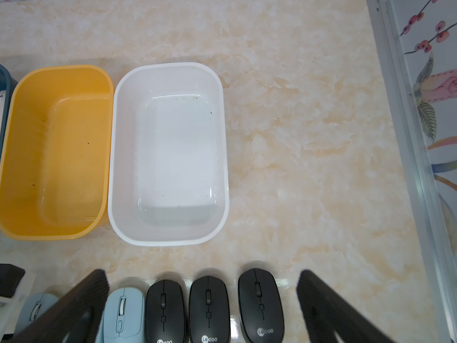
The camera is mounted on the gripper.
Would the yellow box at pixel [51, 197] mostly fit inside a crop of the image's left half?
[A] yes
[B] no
A
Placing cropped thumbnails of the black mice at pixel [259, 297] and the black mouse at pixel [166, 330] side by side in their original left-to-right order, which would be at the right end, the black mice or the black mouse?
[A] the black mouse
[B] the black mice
B
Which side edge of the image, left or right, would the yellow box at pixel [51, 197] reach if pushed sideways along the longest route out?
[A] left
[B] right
B
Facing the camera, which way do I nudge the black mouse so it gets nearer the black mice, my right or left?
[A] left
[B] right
A
